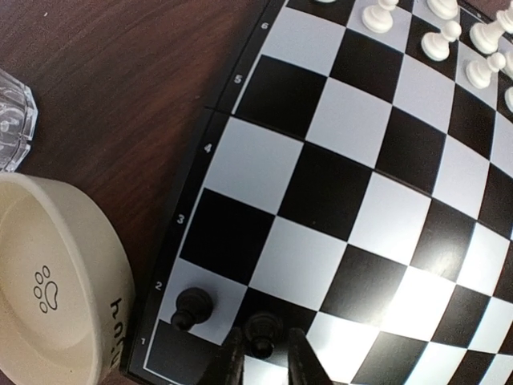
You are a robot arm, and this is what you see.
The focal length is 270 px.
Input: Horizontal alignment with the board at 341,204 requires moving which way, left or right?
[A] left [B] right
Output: [B]
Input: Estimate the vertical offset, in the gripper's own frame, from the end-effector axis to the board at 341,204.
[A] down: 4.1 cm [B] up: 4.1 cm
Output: [B]
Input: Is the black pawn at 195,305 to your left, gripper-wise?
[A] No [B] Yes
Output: [B]
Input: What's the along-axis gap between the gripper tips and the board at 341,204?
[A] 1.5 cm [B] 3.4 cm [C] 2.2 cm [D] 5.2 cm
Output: [B]
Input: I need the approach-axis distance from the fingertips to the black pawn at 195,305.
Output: 1.0 cm
